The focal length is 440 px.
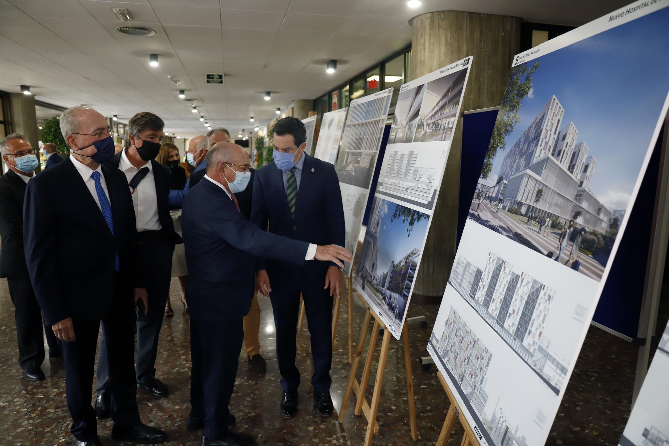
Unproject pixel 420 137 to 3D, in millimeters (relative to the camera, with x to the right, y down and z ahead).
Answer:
(434, -433, 2223)

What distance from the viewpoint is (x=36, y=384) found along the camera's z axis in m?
3.16

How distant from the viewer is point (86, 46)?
626 centimetres

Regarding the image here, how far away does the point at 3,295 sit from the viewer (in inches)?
201

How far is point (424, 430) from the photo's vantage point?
8.55 ft

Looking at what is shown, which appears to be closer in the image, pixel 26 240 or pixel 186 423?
pixel 26 240

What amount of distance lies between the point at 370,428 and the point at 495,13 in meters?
4.38

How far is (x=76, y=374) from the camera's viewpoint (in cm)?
221

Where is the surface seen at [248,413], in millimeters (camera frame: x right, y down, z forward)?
(-548, 1213, 2805)

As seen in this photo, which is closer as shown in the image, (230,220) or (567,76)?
(567,76)

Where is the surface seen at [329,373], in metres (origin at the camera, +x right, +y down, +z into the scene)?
(-0.03, 1.13, 3.30)

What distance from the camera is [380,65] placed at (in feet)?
24.4

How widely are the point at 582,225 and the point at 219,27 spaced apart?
5388mm

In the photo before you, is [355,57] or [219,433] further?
[355,57]

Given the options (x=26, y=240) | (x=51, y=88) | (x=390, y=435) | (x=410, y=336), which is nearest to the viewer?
(x=26, y=240)

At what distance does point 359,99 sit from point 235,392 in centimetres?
235

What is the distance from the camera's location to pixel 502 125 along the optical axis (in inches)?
63.1

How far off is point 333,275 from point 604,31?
1872 mm

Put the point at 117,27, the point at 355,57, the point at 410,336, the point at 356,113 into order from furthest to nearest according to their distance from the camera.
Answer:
the point at 355,57, the point at 117,27, the point at 410,336, the point at 356,113

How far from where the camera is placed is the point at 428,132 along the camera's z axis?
84.7 inches

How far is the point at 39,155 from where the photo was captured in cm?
1267

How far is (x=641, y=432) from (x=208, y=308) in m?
1.85

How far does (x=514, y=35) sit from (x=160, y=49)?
4.87 m
